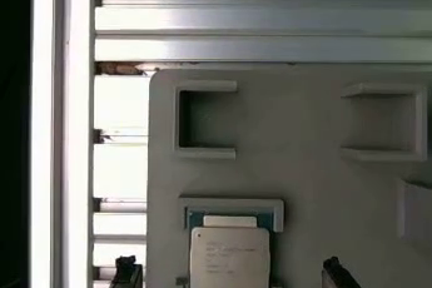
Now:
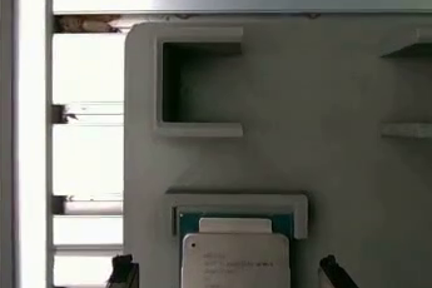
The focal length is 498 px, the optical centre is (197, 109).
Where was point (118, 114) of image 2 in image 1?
[143, 136]
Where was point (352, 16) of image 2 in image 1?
[321, 65]
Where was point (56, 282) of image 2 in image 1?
[95, 263]
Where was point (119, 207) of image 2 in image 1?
[143, 207]
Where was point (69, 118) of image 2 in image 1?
[105, 138]
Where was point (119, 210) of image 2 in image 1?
[143, 209]
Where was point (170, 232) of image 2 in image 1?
[182, 226]
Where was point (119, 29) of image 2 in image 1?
[144, 71]
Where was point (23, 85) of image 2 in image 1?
[71, 114]
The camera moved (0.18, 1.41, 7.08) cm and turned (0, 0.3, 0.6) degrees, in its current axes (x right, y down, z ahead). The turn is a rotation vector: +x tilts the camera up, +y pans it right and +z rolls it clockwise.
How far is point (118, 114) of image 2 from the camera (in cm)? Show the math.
Match in image 1: (143, 136)
Lens distortion: small
Corrected for the turn = (143, 136) rotated by (0, -0.3, -0.6) degrees = (141, 137)
Disparity in x = 141 − 118 = 23 px
Pixels from centre = 141 − 197 = -56 px
Depth = (focal length × move right − pixels from centre × move ahead) / disparity = (498 × 0.18 − (-56) × 7.08) / 23 = (89.64 − (-396.48)) / 23 = 486.12 / 23 = 21.1 cm
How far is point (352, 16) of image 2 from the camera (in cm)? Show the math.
Match in image 1: (321, 65)
Lens distortion: small
Corrected for the turn = (321, 65) rotated by (0, -0.3, -0.6) degrees = (318, 64)
Disparity in y = 64 − 16 = 48 px
Pixels from centre = 64 − 109 = -45 px
Depth = (focal length × move down − pixels from centre × move ahead) / disparity = (498 × 1.41 − (-45) × 7.08) / 48 = (702.18 − (-318.6)) / 48 = 1020.78 / 48 = 21.3 cm
